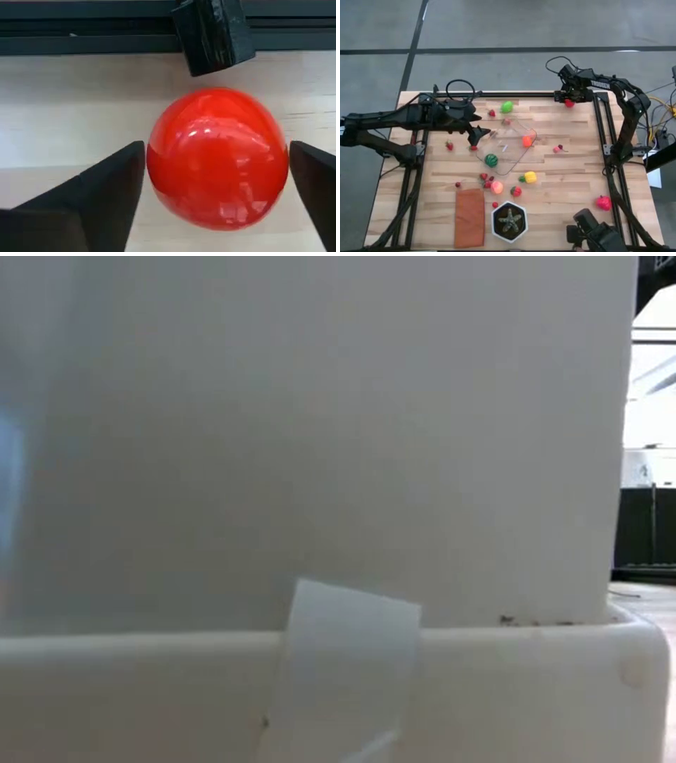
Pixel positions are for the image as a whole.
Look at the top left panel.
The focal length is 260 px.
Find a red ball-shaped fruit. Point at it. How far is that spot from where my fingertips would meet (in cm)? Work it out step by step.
Where the fingertips would meet: at (225, 153), depth ≈ 10.9 cm
Red ball-shaped fruit: at (218, 157), depth ≈ 8.7 cm
Ahead = object depth − fingertip depth = 8.7 − 10.9 = -2.2 cm
Right of the fingertips ≈ -0.5 cm
Down from the fingertips ≈ -0.2 cm
Total distance = √(ahead² + right² + down²) = √((-2.2)² + (-0.5)² + (-0.2)²) = 2.3 cm
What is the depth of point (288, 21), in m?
0.105
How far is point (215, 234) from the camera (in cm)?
13.8
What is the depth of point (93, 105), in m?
0.122
